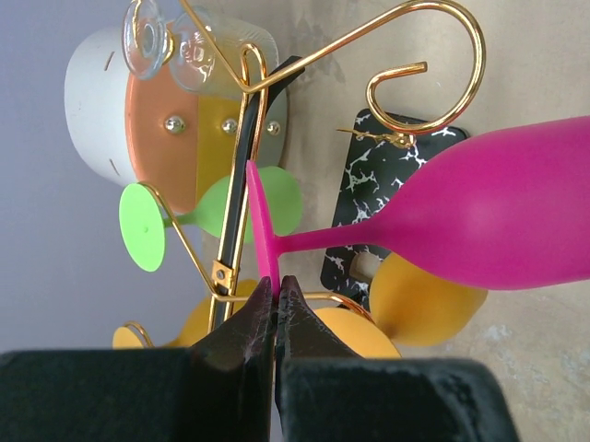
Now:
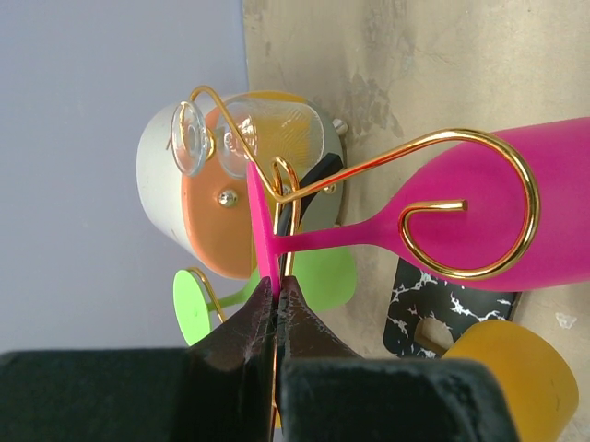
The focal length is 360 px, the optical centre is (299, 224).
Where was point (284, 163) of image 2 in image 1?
[255, 49]
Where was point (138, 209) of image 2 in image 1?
[63, 148]
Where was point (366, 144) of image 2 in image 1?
[309, 89]
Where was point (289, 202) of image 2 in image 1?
[257, 92]
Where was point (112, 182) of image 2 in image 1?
[31, 115]
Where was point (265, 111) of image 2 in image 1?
[224, 25]
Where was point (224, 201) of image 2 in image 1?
[171, 127]
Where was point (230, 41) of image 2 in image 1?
out of view
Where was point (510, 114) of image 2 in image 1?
[440, 62]
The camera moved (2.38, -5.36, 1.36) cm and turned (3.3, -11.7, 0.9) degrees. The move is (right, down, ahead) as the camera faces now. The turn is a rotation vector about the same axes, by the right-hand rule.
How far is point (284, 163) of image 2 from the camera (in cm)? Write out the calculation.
Match in image 1: (255, 49)
Lens distortion: small
Corrected for the turn = (255, 49) rotated by (-3.3, 11.7, -0.9) degrees = (326, 75)
Shift in y = 75 - 163 = -88 px
Pixels from centre = 75 - 224 = -149 px
Depth = (focal length * move down - pixels from centre * move ahead) / shift = (360 * (-5.36) - (-149) * 1.36) / (-88) = (-1929.6 - (-202.64)) / (-88) = -1726.96 / (-88) = 19.6 cm
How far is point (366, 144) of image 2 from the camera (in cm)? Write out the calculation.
Match in image 1: (309, 89)
Lens distortion: small
Corrected for the turn = (309, 89) rotated by (-3.3, 11.7, -0.9) degrees = (381, 108)
Shift in y = 108 - 144 = -36 px
Pixels from centre = 108 - 224 = -116 px
Depth = (focal length * move down - pixels from centre * move ahead) / shift = (360 * (-5.36) - (-116) * 1.36) / (-36) = (-1929.6 - (-157.76)) / (-36) = -1771.84 / (-36) = 49.2 cm
